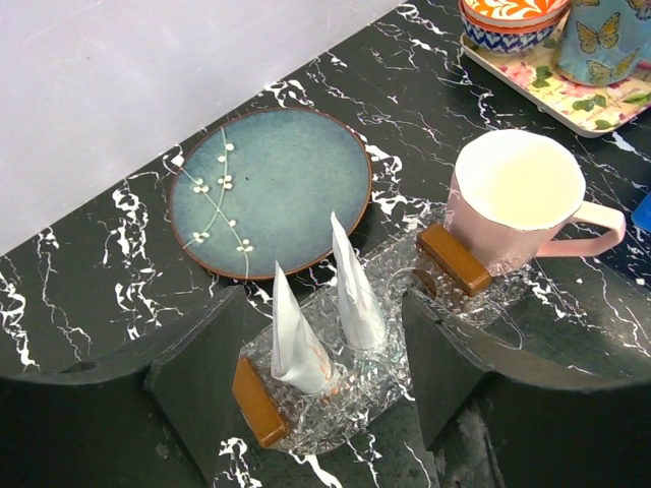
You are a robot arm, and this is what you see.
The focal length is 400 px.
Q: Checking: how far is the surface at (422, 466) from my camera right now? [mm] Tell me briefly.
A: The surface at (422, 466) is at a depth of 298 mm.
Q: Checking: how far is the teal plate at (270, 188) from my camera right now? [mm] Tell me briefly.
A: The teal plate at (270, 188) is at a depth of 428 mm.
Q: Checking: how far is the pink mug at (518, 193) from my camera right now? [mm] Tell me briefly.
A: The pink mug at (518, 193) is at a depth of 262 mm.
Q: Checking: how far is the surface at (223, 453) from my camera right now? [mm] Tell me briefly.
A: The surface at (223, 453) is at a depth of 321 mm.
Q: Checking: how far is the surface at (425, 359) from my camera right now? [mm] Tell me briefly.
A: The surface at (425, 359) is at a depth of 115 mm.
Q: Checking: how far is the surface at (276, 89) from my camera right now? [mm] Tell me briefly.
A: The surface at (276, 89) is at a depth of 511 mm.
